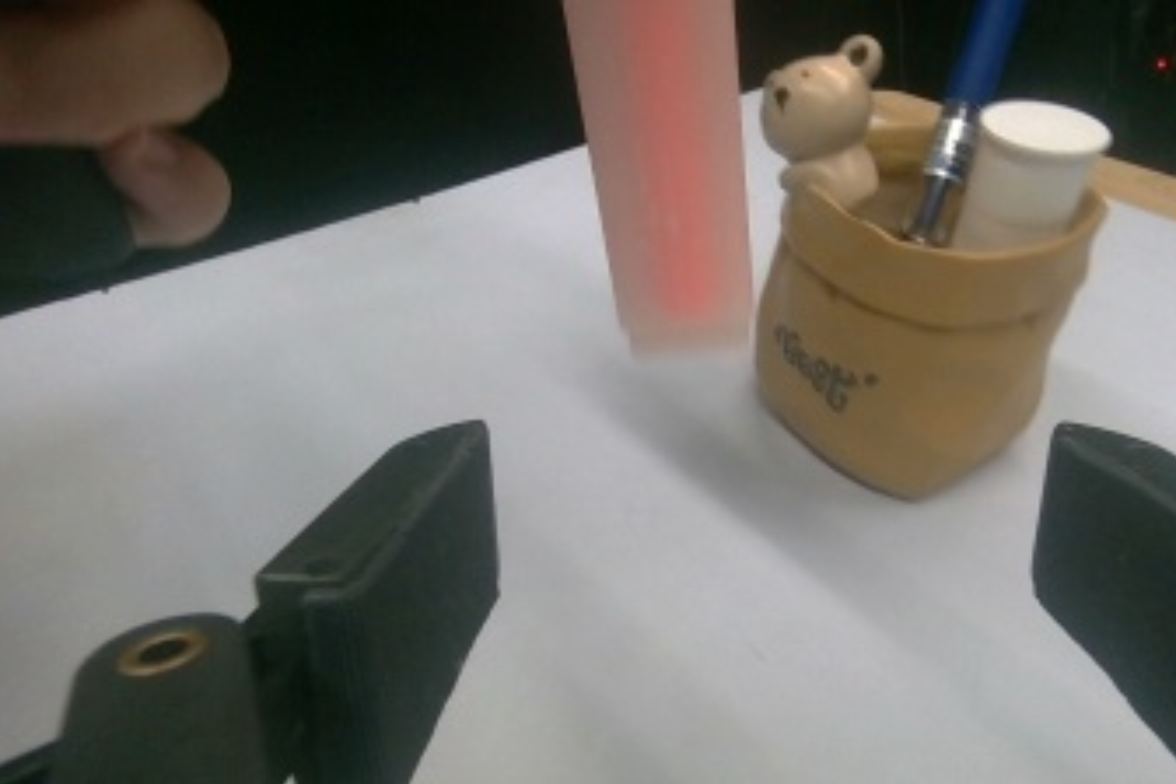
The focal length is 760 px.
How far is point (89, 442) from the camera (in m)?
0.23
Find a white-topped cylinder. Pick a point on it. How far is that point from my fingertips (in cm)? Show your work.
Where the fingertips would meet: at (742, 464), depth ≈ 11.2 cm
White-topped cylinder: at (1030, 166), depth ≈ 16.3 cm
Forward = object depth − fingertip depth = 16.3 − 11.2 = 5.1 cm
Right of the fingertips ≈ 6.6 cm
Down from the fingertips ≈ -6.1 cm
Total distance = √(forward² + right² + down²) = √(5.1² + 6.6² + (-6.1)²) = 10.3 cm
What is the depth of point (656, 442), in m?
0.23
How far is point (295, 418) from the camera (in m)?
0.24
